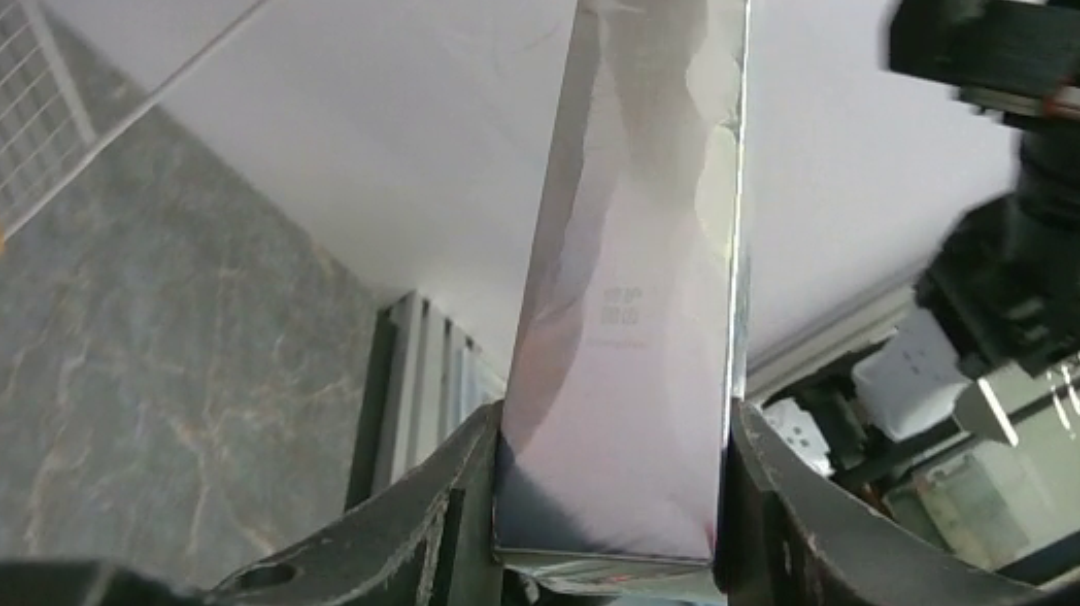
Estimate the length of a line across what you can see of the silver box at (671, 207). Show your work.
Actual size ≈ 3.6 cm
Endpoints: (546, 187), (741, 219)
Apparent size = √((741 - 546)² + (219 - 187)²) = 198 px
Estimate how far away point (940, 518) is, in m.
4.133
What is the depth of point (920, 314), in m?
0.470
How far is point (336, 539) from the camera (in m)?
0.085
